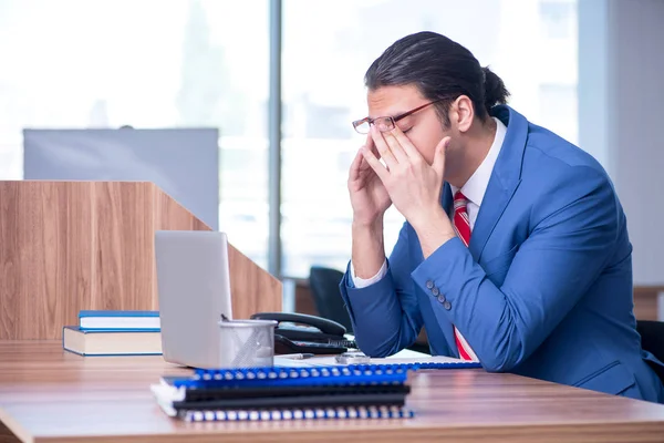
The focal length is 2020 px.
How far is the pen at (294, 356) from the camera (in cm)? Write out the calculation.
Edge pixels: (274, 356), (313, 356)
Physical size parallel to the image plane ≈ 7.4 cm
Size in the image = 313 - 274 = 39 px
Distance = focal length * physical size / size in the image = 2020 * 7.4 / 39 = 383.3 cm
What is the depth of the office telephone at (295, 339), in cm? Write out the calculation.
Edge pixels: (251, 316), (355, 347)
Physical size parallel to the image plane ≈ 21.8 cm
Size in the image = sqrt((355 - 251)^2 + (347 - 316)^2) = 109 px
Distance = focal length * physical size / size in the image = 2020 * 21.8 / 109 = 404.0 cm
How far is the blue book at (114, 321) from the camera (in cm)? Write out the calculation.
Edge pixels: (79, 320), (160, 321)
Physical size parallel to the image plane ≈ 16.1 cm
Size in the image = sqrt((160 - 79)^2 + (321 - 320)^2) = 81 px
Distance = focal length * physical size / size in the image = 2020 * 16.1 / 81 = 401.5 cm
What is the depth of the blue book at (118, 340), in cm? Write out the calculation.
Edge pixels: (62, 340), (161, 345)
Physical size parallel to the image plane ≈ 19.4 cm
Size in the image = sqrt((161 - 62)^2 + (345 - 340)^2) = 99 px
Distance = focal length * physical size / size in the image = 2020 * 19.4 / 99 = 395.8 cm
